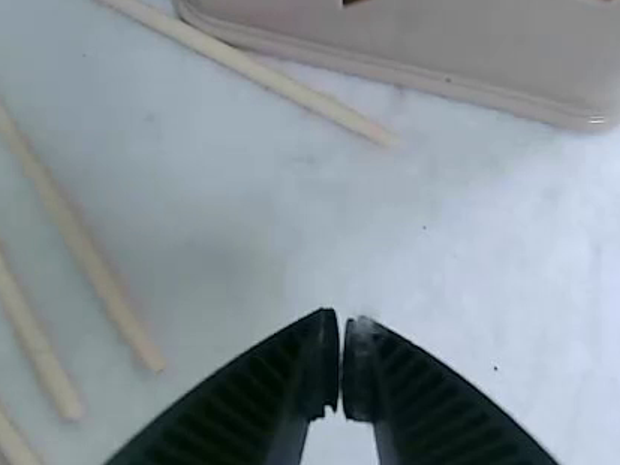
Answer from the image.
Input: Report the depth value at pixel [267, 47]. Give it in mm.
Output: 210 millimetres.
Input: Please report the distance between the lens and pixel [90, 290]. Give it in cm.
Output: 19.8 centimetres.
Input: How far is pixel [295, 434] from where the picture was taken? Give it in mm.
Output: 115 millimetres.
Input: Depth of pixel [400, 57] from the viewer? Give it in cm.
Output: 19.7 centimetres.
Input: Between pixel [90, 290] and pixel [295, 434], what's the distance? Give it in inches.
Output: 4.1 inches.
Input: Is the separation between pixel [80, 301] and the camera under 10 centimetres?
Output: Nope.
